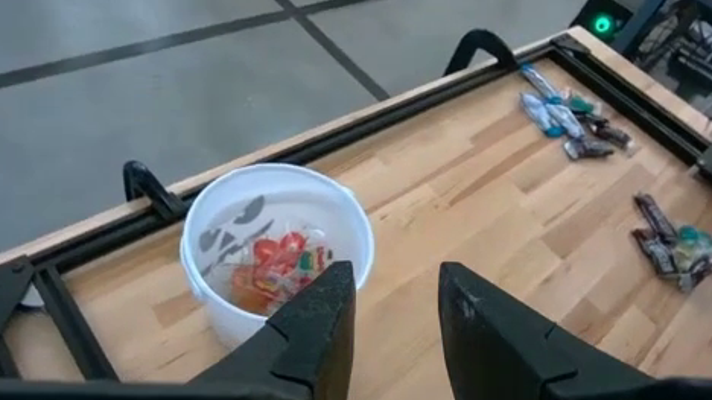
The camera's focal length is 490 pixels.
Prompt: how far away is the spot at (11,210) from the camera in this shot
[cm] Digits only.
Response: 137.8

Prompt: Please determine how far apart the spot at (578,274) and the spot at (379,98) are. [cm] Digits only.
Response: 163.2

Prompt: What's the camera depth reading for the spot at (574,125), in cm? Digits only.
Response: 76.3

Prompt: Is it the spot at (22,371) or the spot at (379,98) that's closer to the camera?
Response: spot at (22,371)

